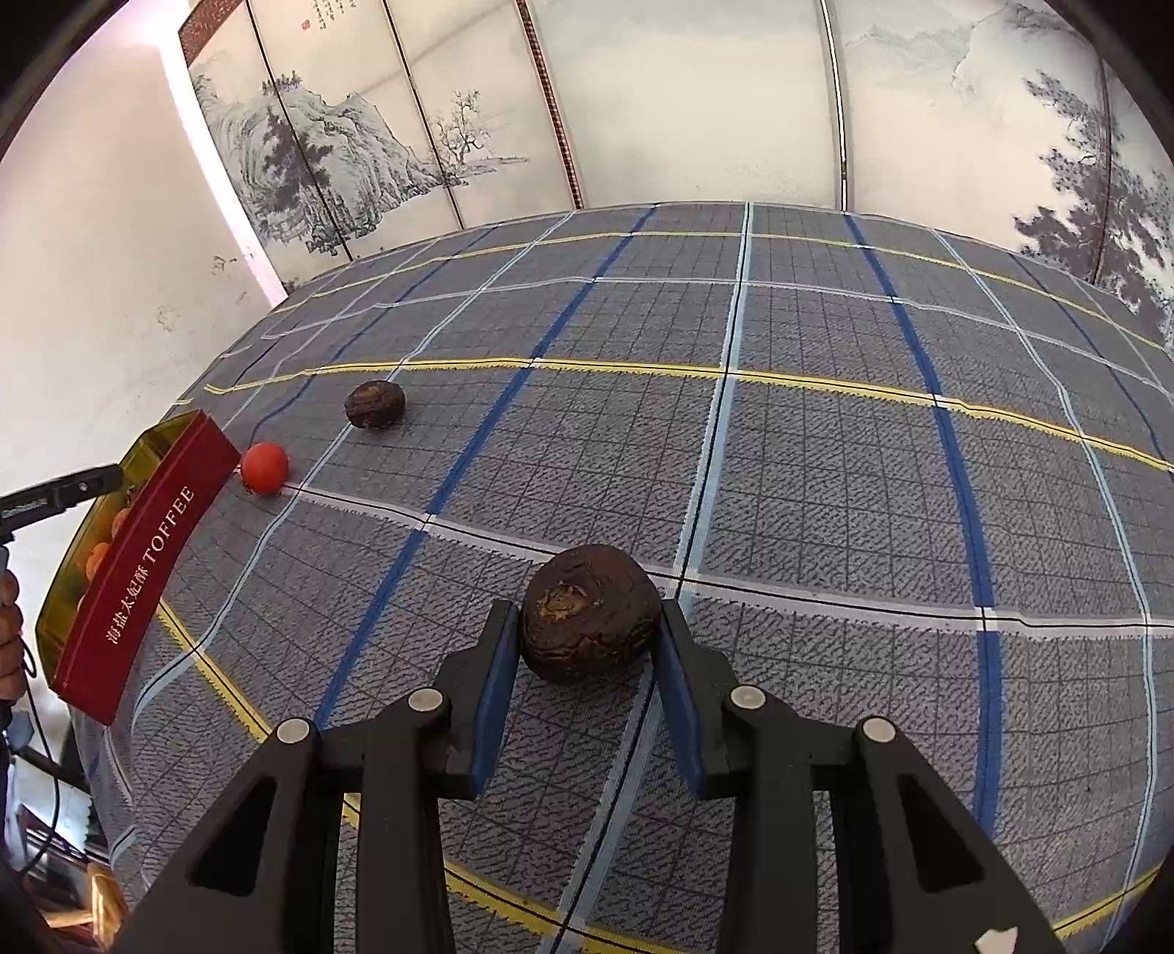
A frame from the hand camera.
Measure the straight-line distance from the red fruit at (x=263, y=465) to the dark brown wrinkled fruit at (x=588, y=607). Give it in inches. 8.5 in
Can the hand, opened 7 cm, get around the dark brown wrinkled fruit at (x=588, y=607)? yep
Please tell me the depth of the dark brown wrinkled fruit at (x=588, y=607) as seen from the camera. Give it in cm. 10.6 cm
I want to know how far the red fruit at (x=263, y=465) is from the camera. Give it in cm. 20.9 cm
